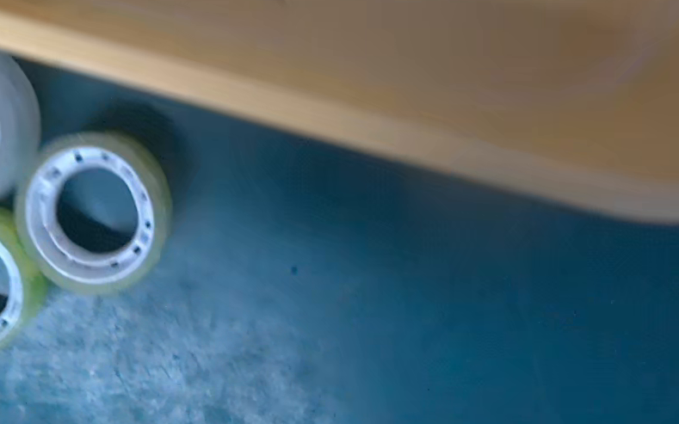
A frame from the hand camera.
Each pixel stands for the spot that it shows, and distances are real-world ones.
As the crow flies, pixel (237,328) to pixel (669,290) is 4.9 in.
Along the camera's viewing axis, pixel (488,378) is 7.7 in out.
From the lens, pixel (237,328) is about 7.1 in away.
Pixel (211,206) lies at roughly 6.9 in from the camera.
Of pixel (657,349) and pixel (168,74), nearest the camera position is pixel (168,74).
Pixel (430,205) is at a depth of 7.3 in.
